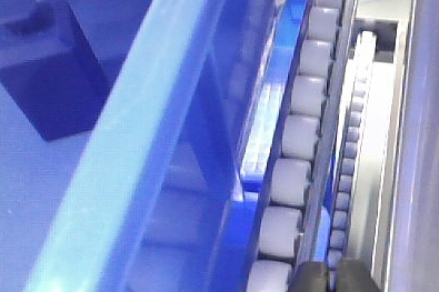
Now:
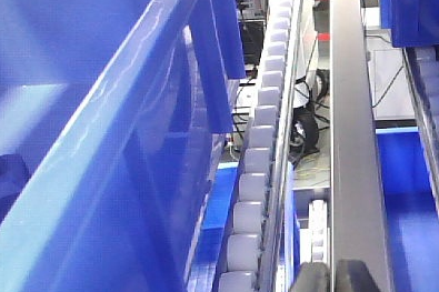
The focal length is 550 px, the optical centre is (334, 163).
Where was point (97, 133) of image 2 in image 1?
[168, 72]
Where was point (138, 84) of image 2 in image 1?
out of view
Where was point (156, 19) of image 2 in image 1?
out of view
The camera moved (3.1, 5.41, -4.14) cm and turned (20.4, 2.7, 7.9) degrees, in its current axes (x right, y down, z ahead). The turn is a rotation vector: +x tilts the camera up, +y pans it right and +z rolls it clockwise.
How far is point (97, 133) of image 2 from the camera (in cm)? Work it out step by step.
Match in image 1: (168, 72)
Lens distortion: small
With the camera's turn undone = (168, 72) rotated by (-20.4, -2.7, -7.9) degrees = (139, 296)
Shift in y = 296 - 133 = 163 px
Pixels from centre = 296 - 163 = 133 px
Depth = (focal length · move down - pixels from centre · move ahead) / shift = (550 · 5.41 - 133 · (-4.14)) / 163 = (2975.5 - (-550.62)) / 163 = 3526.12 / 163 = 21.6 cm
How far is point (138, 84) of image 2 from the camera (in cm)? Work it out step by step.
Match in image 1: out of view, so can't triangulate
Depth by eye ≈ 25.2 cm
